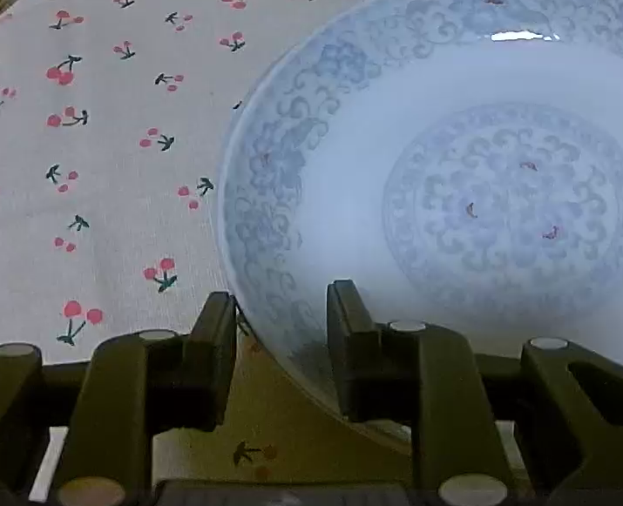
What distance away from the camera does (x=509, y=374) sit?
9.7 cm

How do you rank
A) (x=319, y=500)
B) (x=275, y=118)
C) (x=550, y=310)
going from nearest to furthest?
(x=319, y=500) < (x=550, y=310) < (x=275, y=118)

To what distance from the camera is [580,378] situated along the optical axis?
0.296 feet

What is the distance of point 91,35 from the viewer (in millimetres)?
265

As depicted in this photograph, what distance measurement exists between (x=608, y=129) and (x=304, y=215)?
105 millimetres

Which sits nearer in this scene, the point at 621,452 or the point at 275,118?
the point at 621,452

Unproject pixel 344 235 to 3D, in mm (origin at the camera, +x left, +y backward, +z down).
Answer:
(-10, -190, -5)

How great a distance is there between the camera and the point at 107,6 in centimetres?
27.8

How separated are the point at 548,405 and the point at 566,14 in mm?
172

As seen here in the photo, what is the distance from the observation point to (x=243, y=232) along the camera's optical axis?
0.566ft

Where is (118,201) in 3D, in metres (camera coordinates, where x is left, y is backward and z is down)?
(0.067, -0.217, -0.017)

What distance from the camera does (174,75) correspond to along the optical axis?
251 mm

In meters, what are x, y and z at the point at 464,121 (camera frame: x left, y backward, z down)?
(-0.051, -0.209, -0.043)

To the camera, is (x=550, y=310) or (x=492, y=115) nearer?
(x=550, y=310)

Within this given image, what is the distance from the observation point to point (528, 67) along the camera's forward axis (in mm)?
213

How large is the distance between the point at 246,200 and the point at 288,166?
0.88 inches

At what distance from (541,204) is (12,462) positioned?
0.539 feet

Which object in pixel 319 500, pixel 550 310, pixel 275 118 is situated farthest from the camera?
pixel 275 118

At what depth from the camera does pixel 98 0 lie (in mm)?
281

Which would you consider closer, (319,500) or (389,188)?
(319,500)

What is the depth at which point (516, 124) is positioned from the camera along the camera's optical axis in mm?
206

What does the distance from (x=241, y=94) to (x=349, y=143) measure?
2.38 inches

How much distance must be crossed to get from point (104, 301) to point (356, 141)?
9.5 centimetres
